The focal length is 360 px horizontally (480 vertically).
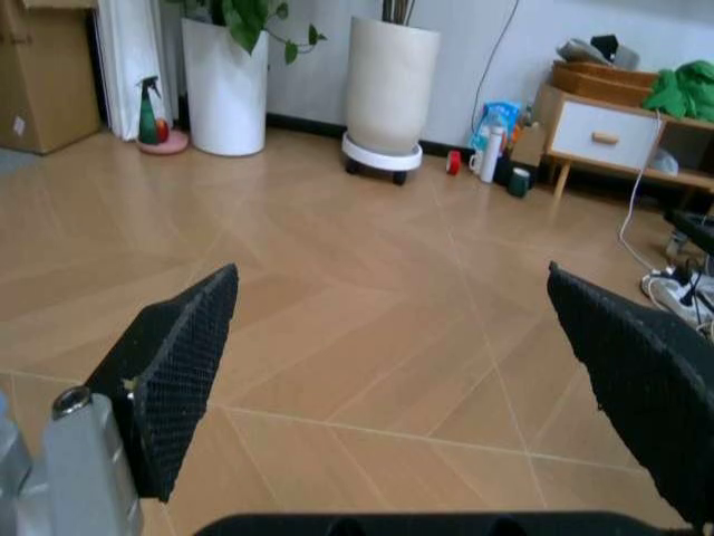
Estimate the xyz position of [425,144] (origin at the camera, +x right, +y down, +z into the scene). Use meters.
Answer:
(0.416, -0.564, 2.153)

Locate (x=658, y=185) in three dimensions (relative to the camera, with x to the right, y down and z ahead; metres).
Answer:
(1.799, -0.380, 2.134)

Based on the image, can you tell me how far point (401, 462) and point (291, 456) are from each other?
0.205 meters

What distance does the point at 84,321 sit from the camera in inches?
32.33

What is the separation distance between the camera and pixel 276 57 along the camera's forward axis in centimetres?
202.8

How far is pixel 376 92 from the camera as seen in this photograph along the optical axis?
1574 millimetres

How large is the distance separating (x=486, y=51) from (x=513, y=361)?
151.3 centimetres

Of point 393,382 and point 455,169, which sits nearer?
point 393,382

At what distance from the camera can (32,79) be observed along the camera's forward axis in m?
1.328

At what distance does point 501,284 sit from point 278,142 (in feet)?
4.253

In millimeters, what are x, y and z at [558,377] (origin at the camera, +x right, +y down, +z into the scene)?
(511, 202, 910)

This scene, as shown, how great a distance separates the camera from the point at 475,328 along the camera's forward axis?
1008 millimetres

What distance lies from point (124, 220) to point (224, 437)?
2.583 feet

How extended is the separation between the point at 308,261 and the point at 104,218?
66.7cm

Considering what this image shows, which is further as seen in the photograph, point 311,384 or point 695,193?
point 695,193

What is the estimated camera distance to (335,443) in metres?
0.692

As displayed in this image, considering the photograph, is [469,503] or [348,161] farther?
[348,161]

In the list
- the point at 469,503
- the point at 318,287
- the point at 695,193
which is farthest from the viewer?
the point at 695,193

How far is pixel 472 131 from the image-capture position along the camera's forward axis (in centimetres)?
209.3

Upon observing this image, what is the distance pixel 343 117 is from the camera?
2.130 meters

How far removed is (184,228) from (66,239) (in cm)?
31.7

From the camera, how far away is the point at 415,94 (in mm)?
1590

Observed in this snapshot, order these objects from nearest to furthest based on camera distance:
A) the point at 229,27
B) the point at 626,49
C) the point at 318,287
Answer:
the point at 318,287
the point at 229,27
the point at 626,49
